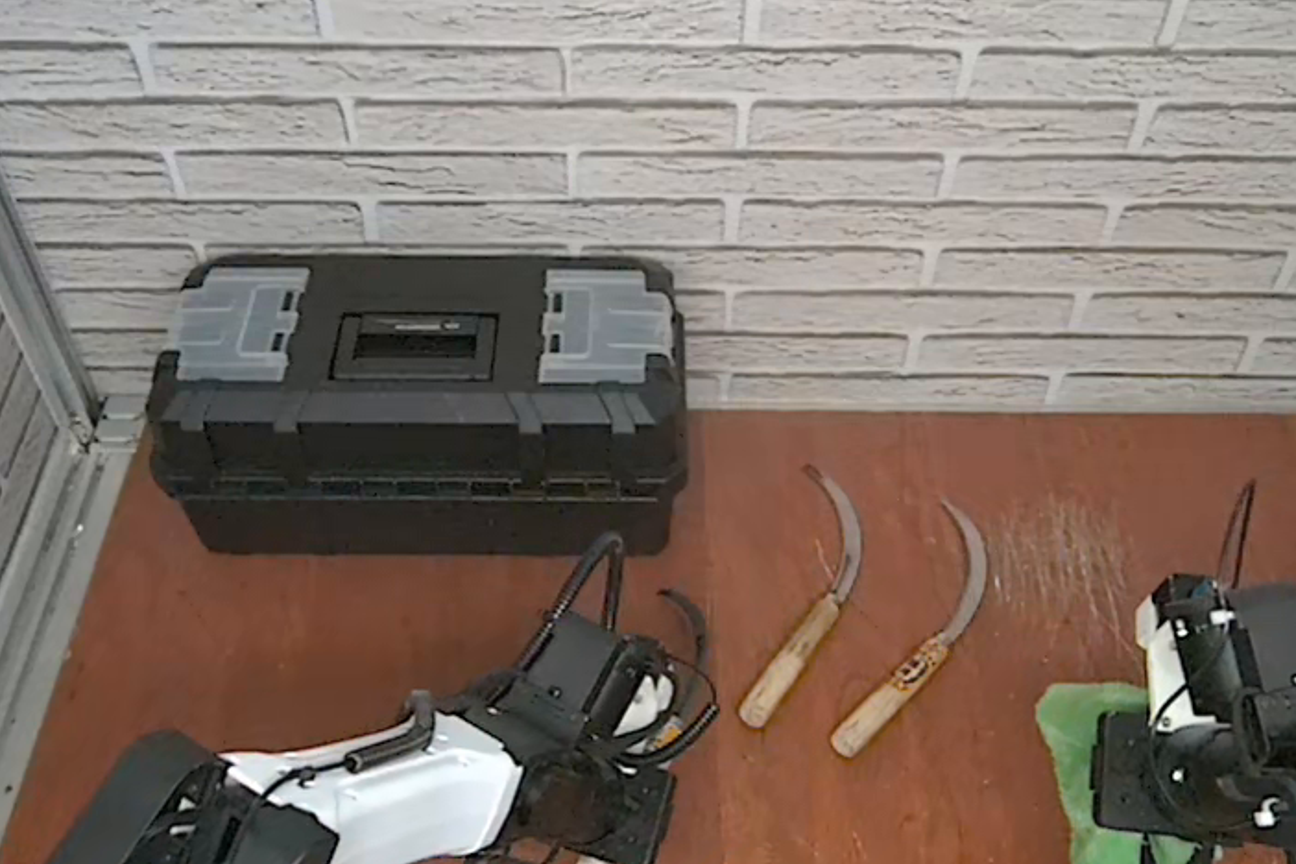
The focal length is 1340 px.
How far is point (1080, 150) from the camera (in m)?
1.07
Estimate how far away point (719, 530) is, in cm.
114.0
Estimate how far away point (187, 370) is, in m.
1.01
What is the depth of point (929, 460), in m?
1.20
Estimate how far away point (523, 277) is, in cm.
108.0
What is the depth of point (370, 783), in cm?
58.2
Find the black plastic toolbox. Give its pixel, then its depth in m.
(421, 403), 0.998 m
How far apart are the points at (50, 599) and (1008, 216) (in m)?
0.86
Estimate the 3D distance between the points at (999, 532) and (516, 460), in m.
0.43
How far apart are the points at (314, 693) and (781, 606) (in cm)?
38.1
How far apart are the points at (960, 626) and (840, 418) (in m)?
0.26
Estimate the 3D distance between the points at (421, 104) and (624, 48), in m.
0.16
